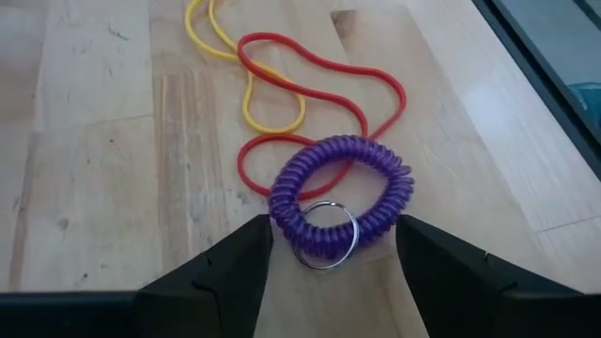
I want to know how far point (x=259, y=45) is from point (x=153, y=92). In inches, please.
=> Around 2.2 inches, point to point.
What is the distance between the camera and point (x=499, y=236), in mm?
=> The depth is 119 millimeters.
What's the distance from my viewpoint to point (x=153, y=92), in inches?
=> It's 5.3 inches away.
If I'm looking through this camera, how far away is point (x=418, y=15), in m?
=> Roughly 0.172 meters from the viewpoint.
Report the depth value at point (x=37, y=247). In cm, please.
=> 10.4 centimeters from the camera.
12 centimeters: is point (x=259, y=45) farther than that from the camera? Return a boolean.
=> true
